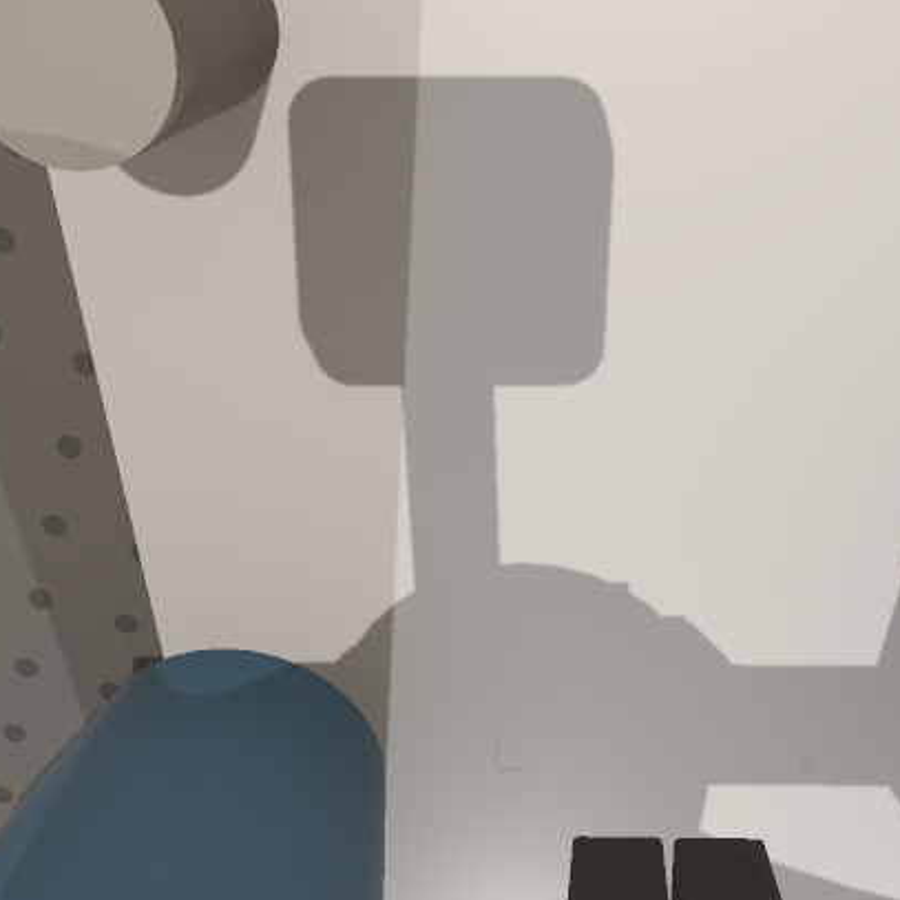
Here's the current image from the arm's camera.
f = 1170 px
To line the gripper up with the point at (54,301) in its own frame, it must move 1.4 inches up.
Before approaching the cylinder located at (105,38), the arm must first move 2.3 inches to the left and 3.0 inches up.
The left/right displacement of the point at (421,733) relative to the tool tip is 1.5 inches to the left.
